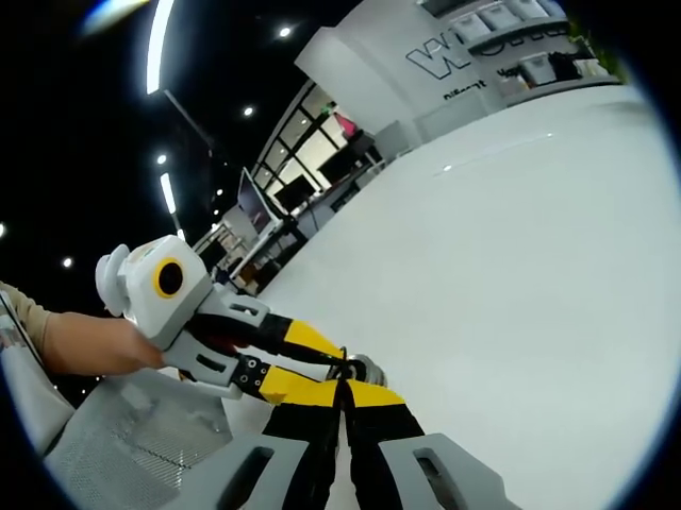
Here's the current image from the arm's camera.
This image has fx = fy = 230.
**Question:** what depth is the wheel located at (x=369, y=373) at
In millimetres, please.
**Answer:** around 134 millimetres

**Question:** depth from camera for the spot at pixel (x=412, y=103)
In millimetres, please.
**Answer:** around 1621 millimetres

**Question:** is the spot at pixel (x=339, y=352) behind the spot at pixel (x=306, y=262) depth-wise
Write 1 for yes and 0 for no.
**Answer:** 0

